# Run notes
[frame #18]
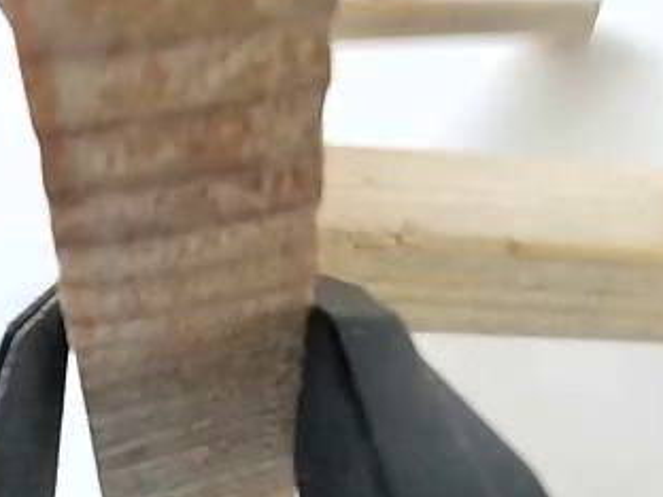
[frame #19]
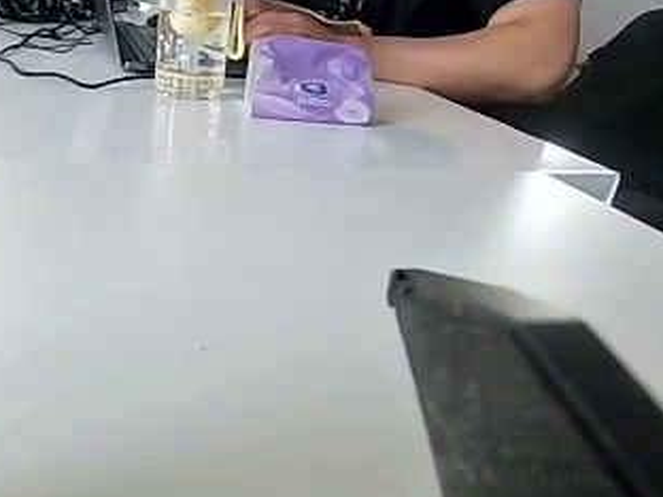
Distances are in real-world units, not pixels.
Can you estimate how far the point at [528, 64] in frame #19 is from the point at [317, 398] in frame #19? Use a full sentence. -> In the real scene, the point at [317, 398] in frame #19 and the point at [528, 64] in frame #19 are separated by 27.5 inches, point to point.
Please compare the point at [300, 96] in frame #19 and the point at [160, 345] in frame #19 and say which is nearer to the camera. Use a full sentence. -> Of the point at [300, 96] in frame #19 and the point at [160, 345] in frame #19, the one in front from the camera's view is the point at [160, 345] in frame #19.
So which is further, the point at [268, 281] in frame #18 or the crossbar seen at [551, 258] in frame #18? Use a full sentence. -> Between the point at [268, 281] in frame #18 and the crossbar seen at [551, 258] in frame #18, the more distant from the lens is the crossbar seen at [551, 258] in frame #18.
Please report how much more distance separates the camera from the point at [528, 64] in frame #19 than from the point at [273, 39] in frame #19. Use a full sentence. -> The camera's distance to the point at [528, 64] in frame #19 is greater than its distance to the point at [273, 39] in frame #19 by 8.4 inches.
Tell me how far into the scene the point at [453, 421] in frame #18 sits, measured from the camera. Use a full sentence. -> The point at [453, 421] in frame #18 is at a depth of 2.7 inches.
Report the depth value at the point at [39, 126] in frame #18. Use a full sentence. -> The point at [39, 126] in frame #18 sits 2.4 inches from the camera.
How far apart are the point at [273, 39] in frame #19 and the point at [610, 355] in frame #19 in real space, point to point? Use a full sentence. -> The 3D distance between the point at [273, 39] in frame #19 and the point at [610, 355] in frame #19 comes to 23.8 inches.
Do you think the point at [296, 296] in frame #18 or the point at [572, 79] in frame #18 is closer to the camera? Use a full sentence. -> Looking at the point at [296, 296] in frame #18 and the point at [572, 79] in frame #18, what sits nearer the lens is the point at [296, 296] in frame #18.
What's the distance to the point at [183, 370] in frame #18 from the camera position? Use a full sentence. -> Looking through the camera, the point at [183, 370] in frame #18 is about 3.2 inches away.
